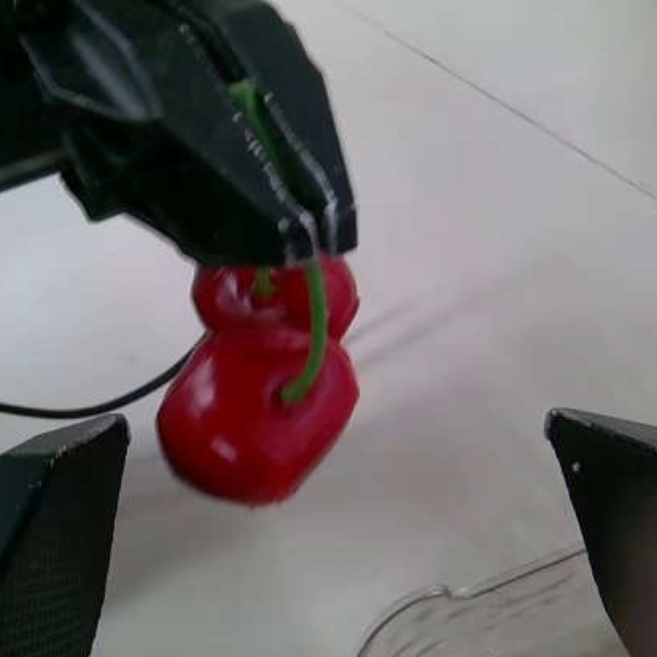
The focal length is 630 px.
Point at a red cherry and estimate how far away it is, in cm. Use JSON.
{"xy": [245, 446], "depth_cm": 9.6}
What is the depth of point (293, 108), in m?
0.075
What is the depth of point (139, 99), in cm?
7.3
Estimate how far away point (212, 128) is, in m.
0.073
